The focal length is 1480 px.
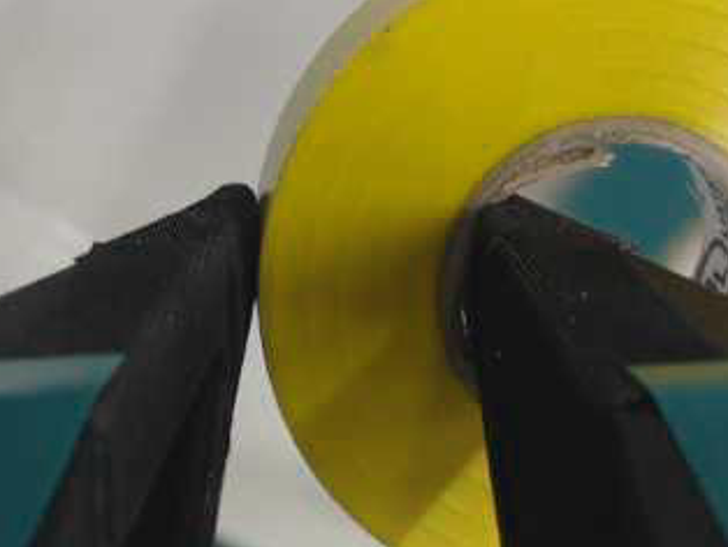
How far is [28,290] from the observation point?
0.367 ft

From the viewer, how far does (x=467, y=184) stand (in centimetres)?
13.8

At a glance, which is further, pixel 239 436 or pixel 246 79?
pixel 246 79

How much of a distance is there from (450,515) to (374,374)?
1.6cm

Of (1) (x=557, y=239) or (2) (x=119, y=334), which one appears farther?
(1) (x=557, y=239)

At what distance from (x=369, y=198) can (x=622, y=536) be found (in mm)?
61

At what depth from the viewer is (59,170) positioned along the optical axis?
241mm

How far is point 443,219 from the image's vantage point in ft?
0.456

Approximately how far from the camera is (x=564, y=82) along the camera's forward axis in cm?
13.6

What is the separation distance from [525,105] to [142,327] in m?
0.050

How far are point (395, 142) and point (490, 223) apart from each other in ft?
0.042

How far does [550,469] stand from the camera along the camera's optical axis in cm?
10.7

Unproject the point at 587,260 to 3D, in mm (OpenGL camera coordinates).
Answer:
(17, 1, -115)

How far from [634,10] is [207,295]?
47mm

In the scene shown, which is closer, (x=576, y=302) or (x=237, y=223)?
(x=576, y=302)

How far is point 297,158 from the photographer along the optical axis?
0.137 meters

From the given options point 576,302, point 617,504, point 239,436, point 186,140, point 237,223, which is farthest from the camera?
point 186,140

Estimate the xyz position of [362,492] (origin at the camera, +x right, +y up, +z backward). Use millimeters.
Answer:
(0, -21, -145)

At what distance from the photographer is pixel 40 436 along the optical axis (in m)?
0.083

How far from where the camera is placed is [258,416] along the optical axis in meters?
0.223

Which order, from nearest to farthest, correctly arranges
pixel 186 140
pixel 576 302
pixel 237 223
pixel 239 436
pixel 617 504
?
pixel 617 504 → pixel 576 302 → pixel 237 223 → pixel 239 436 → pixel 186 140

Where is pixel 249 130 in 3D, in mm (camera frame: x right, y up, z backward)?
(-19, 24, -243)
